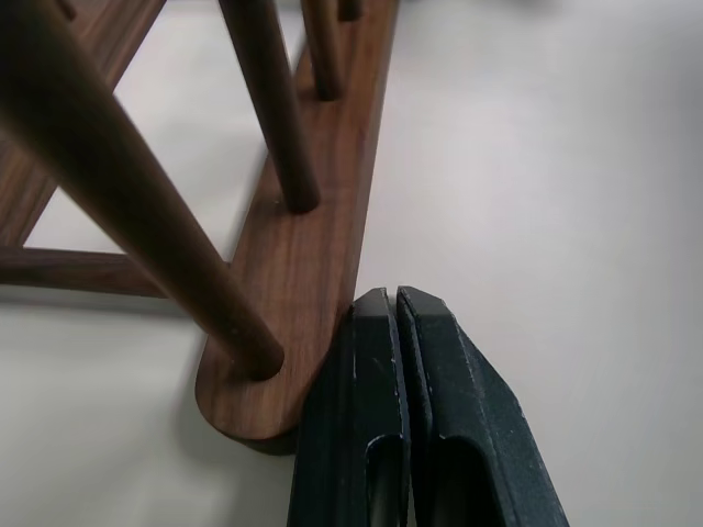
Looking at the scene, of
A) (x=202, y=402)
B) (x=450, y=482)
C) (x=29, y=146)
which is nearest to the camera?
(x=29, y=146)

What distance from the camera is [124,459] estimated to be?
0.089 metres

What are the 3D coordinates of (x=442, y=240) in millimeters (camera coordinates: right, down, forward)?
(23, -6, 111)

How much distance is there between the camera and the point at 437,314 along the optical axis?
7.8 centimetres

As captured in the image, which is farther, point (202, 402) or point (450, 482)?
point (202, 402)

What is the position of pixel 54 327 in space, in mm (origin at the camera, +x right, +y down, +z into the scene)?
(-71, 15, 104)

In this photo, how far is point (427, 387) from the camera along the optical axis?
64mm

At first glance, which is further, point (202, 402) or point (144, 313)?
point (144, 313)

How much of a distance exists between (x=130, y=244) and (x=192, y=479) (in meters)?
0.059

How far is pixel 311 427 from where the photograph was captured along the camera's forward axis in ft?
0.201

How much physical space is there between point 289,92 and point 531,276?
69 millimetres

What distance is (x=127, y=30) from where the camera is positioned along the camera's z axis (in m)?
0.160

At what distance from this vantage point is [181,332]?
104 mm

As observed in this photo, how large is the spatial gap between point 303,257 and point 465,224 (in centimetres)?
4.4

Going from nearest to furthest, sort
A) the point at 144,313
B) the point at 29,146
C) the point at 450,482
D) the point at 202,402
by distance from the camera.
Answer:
the point at 29,146
the point at 450,482
the point at 202,402
the point at 144,313

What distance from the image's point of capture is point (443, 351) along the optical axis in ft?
0.225

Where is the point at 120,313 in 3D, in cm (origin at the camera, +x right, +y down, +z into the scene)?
(-5.5, 1.2, 10.3)

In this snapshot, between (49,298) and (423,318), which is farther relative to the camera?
(49,298)

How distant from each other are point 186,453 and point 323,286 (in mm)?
44

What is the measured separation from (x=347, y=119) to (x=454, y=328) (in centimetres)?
6.7

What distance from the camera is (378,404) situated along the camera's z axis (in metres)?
0.062

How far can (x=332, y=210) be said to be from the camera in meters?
0.100
